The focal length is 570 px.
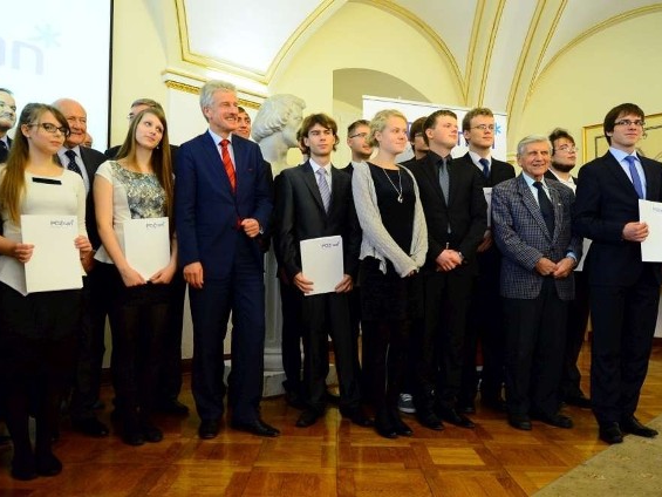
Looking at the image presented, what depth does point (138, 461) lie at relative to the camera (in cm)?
215

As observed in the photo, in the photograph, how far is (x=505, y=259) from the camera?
283 cm

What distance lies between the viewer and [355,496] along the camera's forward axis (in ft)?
6.06

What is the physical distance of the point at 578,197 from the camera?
2689 millimetres

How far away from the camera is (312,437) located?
249 cm

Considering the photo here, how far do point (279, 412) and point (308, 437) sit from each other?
0.51 metres

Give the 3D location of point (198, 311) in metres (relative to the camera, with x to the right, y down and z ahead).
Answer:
(-0.58, 0.27, 2.47)

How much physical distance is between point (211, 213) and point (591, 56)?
5.80 m

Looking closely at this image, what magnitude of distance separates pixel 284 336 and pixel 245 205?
944 mm

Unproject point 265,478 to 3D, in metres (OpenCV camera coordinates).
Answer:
(-0.23, 0.80, 1.99)

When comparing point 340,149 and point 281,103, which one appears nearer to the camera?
point 281,103

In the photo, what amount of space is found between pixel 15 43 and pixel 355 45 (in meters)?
3.48

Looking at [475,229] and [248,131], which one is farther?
[248,131]

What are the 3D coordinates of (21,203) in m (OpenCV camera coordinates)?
(-1.09, -0.16, 1.98)

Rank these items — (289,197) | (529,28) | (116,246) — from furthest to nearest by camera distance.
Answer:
(529,28)
(289,197)
(116,246)

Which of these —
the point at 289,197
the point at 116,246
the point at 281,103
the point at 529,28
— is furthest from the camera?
the point at 529,28

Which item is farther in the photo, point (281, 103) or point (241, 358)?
point (281, 103)

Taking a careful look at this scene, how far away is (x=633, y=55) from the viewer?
632cm

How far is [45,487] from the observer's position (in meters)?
1.89

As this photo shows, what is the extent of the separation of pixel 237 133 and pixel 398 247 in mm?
1413

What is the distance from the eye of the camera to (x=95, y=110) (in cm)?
385

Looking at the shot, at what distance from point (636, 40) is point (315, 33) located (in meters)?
3.56

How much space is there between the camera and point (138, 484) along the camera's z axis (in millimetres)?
1919
